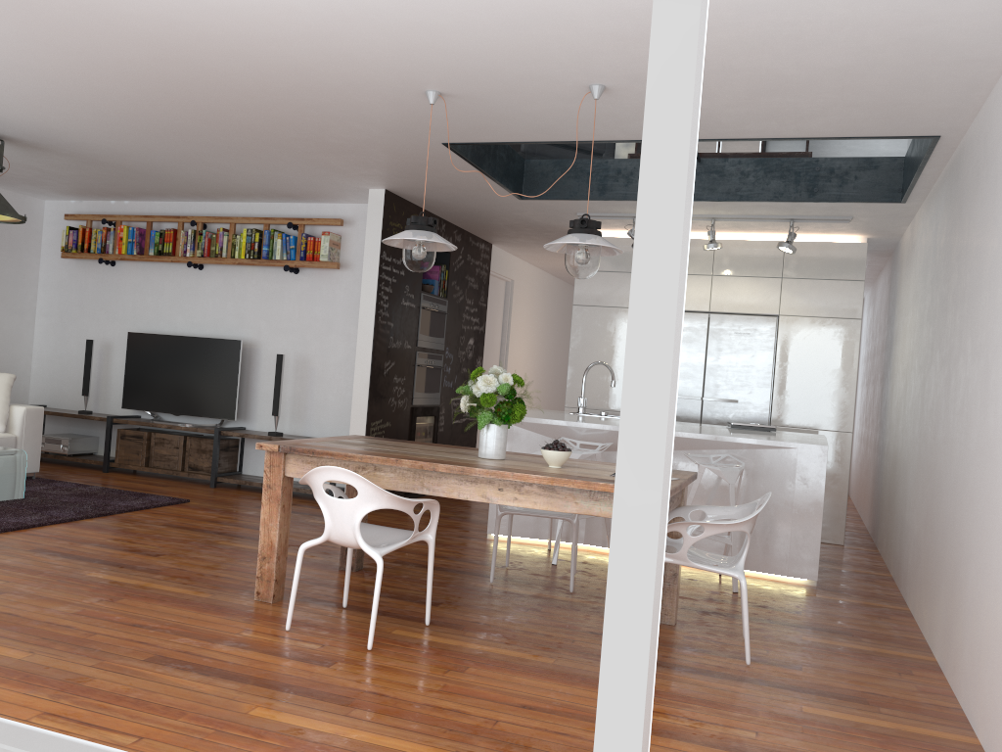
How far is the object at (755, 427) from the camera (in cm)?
604.3
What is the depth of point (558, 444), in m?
3.908
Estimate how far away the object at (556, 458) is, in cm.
395.5
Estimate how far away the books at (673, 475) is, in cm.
381.4
